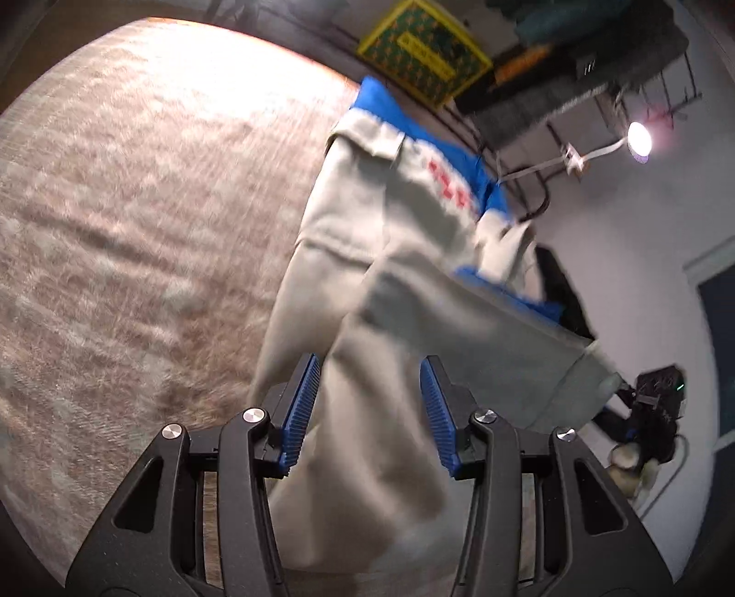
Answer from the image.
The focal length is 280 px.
The segment joining the brown checked cover located at (137, 207) and the spot at pixel (398, 78) has a length of 0.845m.
The segment joining the black garment located at (561, 294) and the large beige jacket located at (367, 221) has a length of 0.490m.
The segment joining the spot at pixel (182, 352) and the spot at pixel (162, 242) has a length of 0.063m.
The segment joining the spot at pixel (256, 398) and the spot at pixel (225, 359) has a length of 0.024m.
The segment joining the spot at pixel (237, 334) and the spot at pixel (398, 143) has a length of 0.193m.
The distance from the camera to the spot at pixel (398, 143) is 0.214m.
Comparing the spot at pixel (256, 398) and the black garment located at (561, 294), the smaller distance from the camera belongs to the spot at pixel (256, 398).
